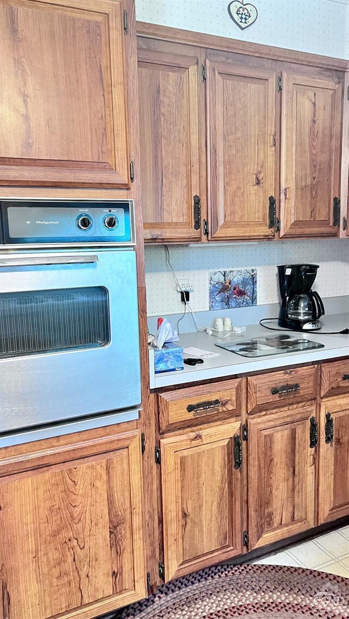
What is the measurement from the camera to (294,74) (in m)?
2.07

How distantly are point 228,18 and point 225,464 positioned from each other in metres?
1.98

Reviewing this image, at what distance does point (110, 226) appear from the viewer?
1425 millimetres

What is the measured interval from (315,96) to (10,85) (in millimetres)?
1511

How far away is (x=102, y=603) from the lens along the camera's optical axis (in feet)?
5.12

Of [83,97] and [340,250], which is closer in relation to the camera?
[83,97]

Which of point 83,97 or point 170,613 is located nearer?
point 83,97

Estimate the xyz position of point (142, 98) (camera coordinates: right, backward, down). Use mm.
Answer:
(-131, -1775, -868)

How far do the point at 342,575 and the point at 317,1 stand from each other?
2737mm

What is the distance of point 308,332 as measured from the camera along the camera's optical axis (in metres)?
2.26

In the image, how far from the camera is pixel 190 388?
1.67 metres

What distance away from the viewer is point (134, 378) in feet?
4.92

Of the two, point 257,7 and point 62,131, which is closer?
point 62,131

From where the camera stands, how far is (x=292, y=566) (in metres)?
1.96

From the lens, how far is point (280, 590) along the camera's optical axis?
182 centimetres

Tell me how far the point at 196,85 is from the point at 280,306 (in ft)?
4.27

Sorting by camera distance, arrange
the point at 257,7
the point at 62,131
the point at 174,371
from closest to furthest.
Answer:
1. the point at 62,131
2. the point at 174,371
3. the point at 257,7

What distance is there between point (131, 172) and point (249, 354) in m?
0.90

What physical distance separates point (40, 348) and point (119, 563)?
33.6 inches

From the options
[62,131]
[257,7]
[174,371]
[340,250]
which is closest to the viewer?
[62,131]

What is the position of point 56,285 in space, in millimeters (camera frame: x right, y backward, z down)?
(-367, -1344, -76)

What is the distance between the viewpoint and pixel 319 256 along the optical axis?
2.69 m

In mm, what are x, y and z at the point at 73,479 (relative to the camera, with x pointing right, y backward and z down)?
(-339, -1460, 576)
